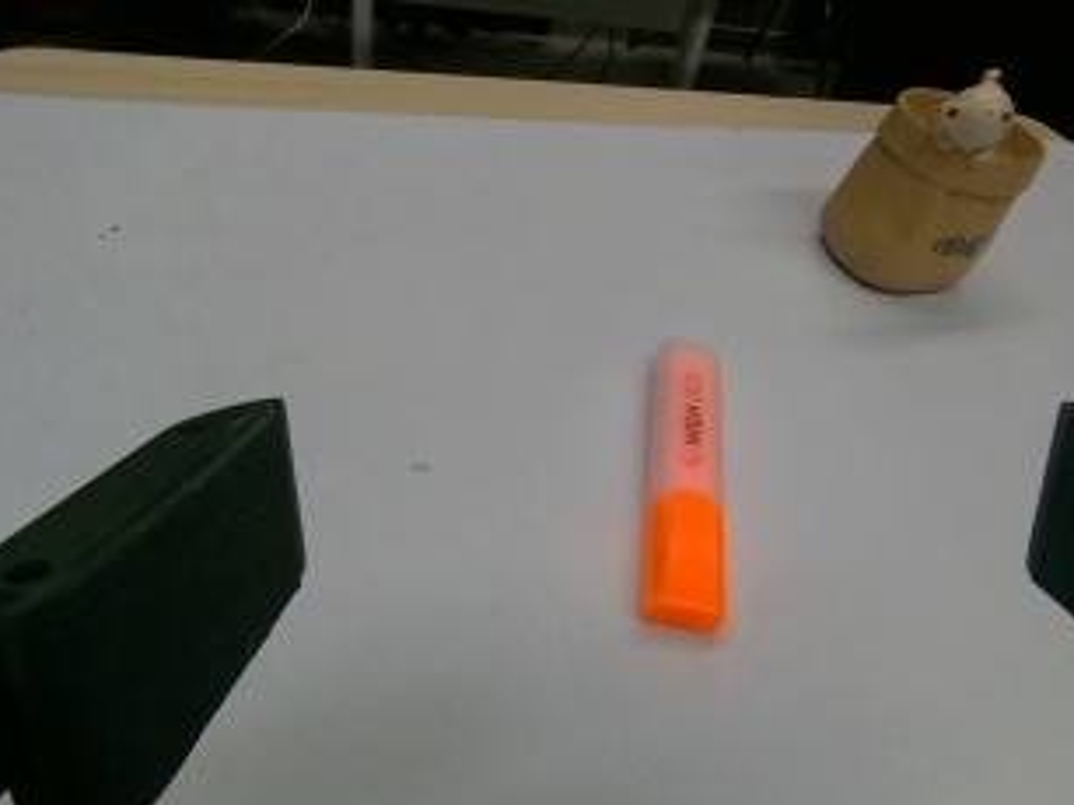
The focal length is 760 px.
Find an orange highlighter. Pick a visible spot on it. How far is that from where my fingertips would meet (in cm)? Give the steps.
Where the fingertips would meet: at (683, 433), depth ≈ 11.2 cm
Orange highlighter: at (683, 481), depth ≈ 24.5 cm
Ahead = object depth - fingertip depth = 24.5 - 11.2 = 13.3 cm
Right of the fingertips ≈ 1.2 cm
Down from the fingertips ≈ 1.8 cm
Straight-line distance = sqrt(ahead^2 + right^2 + down^2) = sqrt(13.3^2 + 1.2^2 + 1.8^2) = 13.5 cm
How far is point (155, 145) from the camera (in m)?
0.327
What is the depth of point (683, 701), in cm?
20.8
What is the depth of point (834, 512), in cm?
27.0
